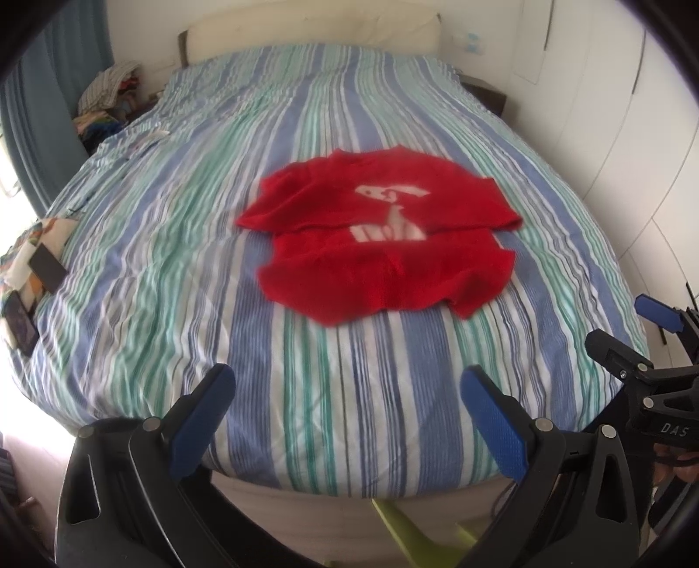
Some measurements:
- How far is the spot at pixel x=570, y=276 from where the picture was taken? (in metres) No need to be exact.
- About 0.35m
- How far away from the viewer does the spot at pixel x=402, y=328 sit? (in metres) No need to be exact.
- About 0.30m
- What's the depth to the spot at pixel x=401, y=60? (in metres) No need to be exact.
- About 1.04m
- Work out whether the spot at pixel x=318, y=503 or the spot at pixel x=132, y=237 is the more distant one.
- The spot at pixel x=318, y=503
- the camera and the spot at pixel x=376, y=459 more than 0.11m apart?
- Yep
- How far into the scene is the spot at pixel x=300, y=501, counting from the camera? (in metres) No need to be exact.
- About 0.67m
